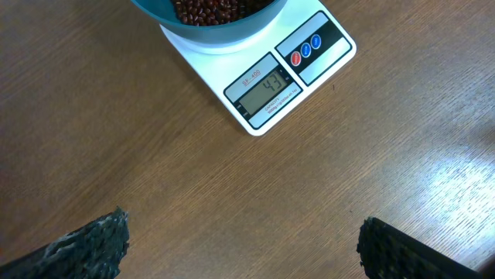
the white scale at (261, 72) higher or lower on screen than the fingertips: Higher.
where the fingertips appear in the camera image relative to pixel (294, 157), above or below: Below.
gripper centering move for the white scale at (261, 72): 0.6 in to the right; 0.7 in up.
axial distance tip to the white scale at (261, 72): 8.0 in.
